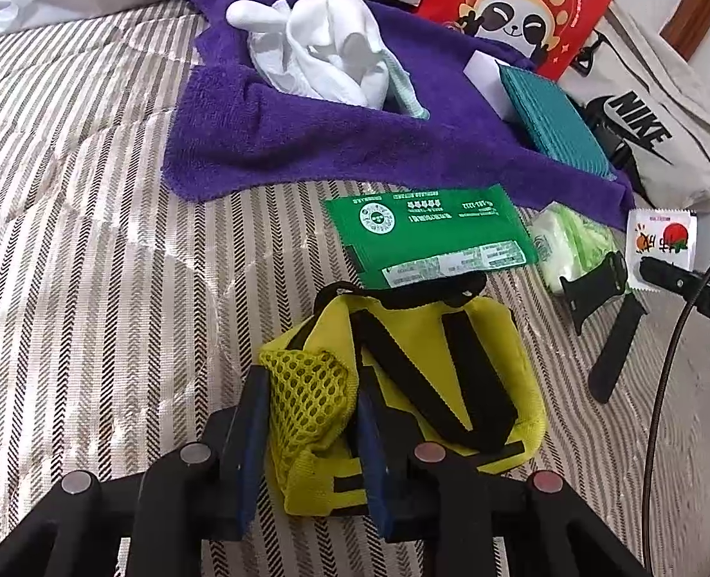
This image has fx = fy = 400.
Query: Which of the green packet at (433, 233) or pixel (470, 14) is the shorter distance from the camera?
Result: Of the green packet at (433, 233) and pixel (470, 14), the lower depth value goes to the green packet at (433, 233).
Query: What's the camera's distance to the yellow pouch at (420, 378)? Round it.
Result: The camera is separated from the yellow pouch at (420, 378) by 13 cm.
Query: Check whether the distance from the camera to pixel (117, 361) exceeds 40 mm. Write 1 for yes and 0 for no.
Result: 1
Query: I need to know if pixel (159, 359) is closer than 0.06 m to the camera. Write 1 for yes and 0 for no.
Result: 0
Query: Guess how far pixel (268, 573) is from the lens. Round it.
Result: Pixel (268, 573) lies at roughly 9 cm from the camera.
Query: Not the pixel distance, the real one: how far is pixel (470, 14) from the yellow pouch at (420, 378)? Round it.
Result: A string stretched from pixel (470, 14) to the yellow pouch at (420, 378) would measure 39 cm.
